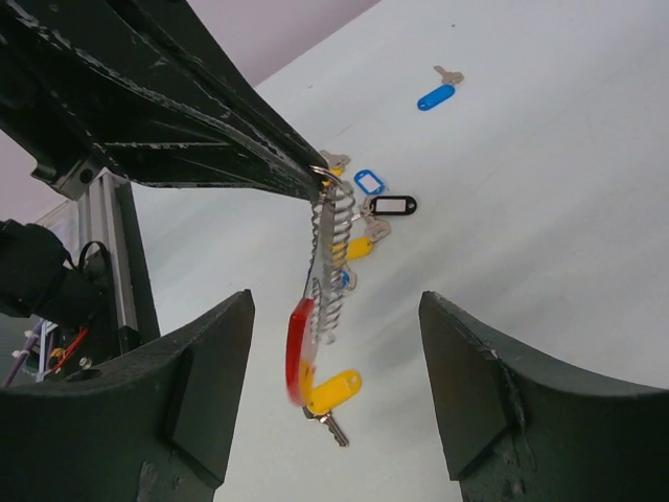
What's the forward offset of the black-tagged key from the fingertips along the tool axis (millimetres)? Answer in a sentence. It's 218 millimetres.
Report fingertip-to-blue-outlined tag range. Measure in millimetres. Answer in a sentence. That's about 321 millimetres.
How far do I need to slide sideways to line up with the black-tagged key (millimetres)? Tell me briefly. Probably 58 millimetres to the right.
